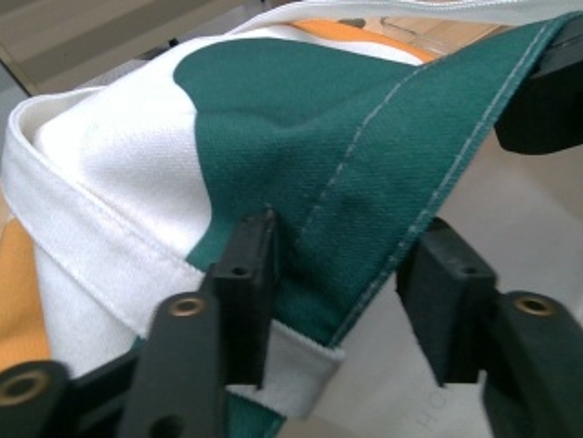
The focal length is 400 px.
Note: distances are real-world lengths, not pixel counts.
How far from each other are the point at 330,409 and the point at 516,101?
176 mm

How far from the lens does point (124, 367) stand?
6.4 cm

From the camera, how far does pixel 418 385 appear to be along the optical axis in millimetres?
210

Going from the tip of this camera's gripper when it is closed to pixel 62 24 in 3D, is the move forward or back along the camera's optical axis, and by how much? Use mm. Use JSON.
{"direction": "forward", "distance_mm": 1107}

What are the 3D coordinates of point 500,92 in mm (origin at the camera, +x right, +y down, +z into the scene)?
(47, -29, 88)

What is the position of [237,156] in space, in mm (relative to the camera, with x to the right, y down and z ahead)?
(-13, -15, 94)

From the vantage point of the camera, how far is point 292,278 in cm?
9.2

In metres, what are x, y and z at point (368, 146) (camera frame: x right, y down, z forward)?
(0.016, -0.015, 0.081)

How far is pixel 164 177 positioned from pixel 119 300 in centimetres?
3.2

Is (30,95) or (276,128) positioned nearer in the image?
(276,128)

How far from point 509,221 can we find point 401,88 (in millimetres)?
201

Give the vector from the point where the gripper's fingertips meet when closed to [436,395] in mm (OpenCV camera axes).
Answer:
(65, 86, 94)

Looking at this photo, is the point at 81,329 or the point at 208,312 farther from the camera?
the point at 81,329

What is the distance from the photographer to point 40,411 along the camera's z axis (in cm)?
4.9

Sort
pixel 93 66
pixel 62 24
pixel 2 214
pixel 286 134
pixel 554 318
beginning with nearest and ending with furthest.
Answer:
pixel 554 318, pixel 286 134, pixel 2 214, pixel 62 24, pixel 93 66

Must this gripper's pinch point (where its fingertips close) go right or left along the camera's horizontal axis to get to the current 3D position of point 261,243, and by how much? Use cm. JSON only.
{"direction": "left", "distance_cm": 1.8}

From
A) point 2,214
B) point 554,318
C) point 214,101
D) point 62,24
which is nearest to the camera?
point 554,318

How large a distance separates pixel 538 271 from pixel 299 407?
0.653ft

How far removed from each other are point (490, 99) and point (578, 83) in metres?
0.019

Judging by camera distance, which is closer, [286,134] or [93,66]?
[286,134]

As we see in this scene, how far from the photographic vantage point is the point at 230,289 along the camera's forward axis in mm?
69

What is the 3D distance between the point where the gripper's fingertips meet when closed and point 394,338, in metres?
0.133

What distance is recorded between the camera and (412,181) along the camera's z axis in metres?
0.077

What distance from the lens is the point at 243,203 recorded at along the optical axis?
96mm

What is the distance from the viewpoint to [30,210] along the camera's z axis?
0.370ft

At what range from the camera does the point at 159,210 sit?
0.102 metres

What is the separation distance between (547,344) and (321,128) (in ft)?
0.186
